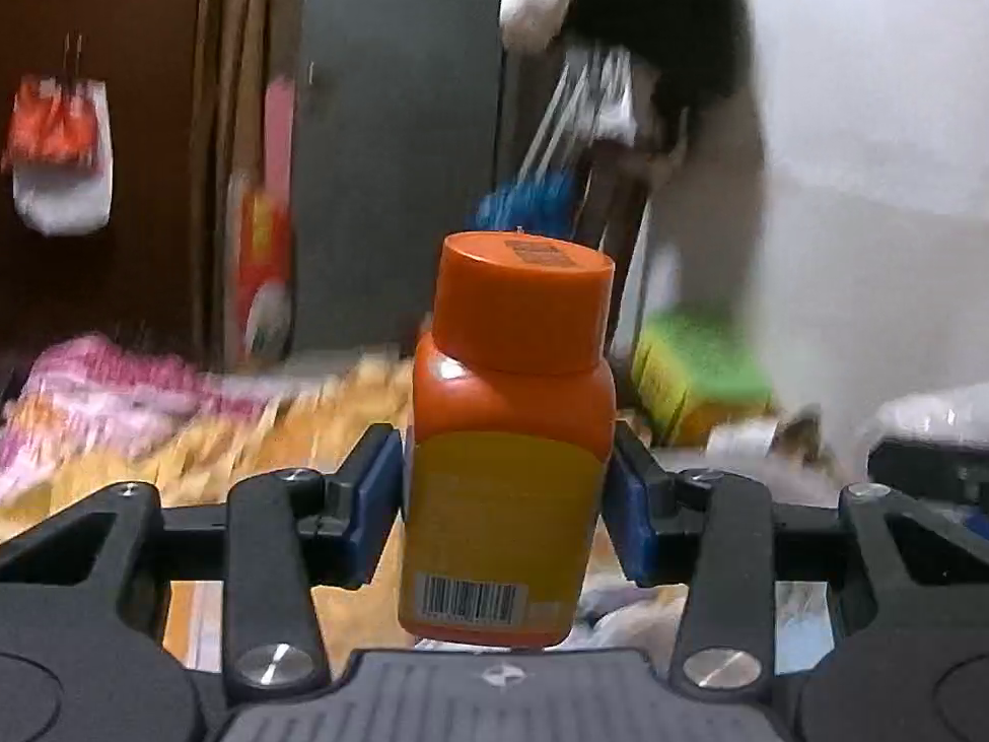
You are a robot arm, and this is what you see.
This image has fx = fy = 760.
width across the box located at column 696, row 380: 21.2 cm
the orange bottle located at column 509, row 439/the box located at column 696, row 380 farther from lens: the box
